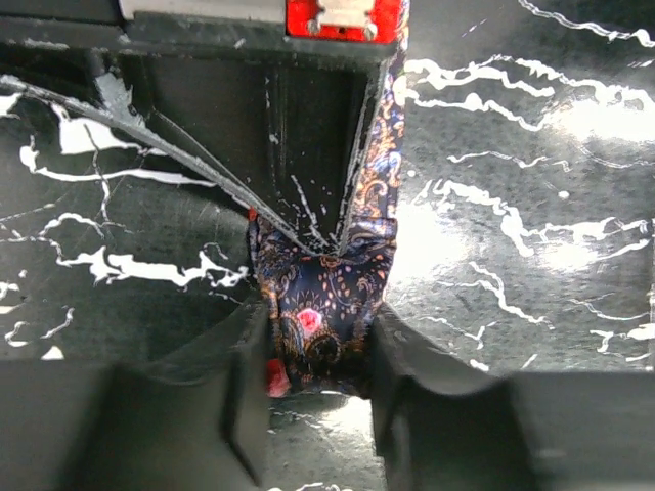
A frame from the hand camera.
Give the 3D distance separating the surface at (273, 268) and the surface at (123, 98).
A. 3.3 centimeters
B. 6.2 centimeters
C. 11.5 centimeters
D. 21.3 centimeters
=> B.
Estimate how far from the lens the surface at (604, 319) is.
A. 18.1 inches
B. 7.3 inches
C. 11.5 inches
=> B.
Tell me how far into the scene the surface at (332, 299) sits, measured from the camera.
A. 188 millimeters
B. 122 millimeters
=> B.
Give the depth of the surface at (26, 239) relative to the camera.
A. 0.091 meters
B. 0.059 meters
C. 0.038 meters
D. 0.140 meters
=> D.
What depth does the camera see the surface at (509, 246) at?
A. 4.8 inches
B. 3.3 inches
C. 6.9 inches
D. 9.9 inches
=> C.
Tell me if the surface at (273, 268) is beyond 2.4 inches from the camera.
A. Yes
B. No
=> A.
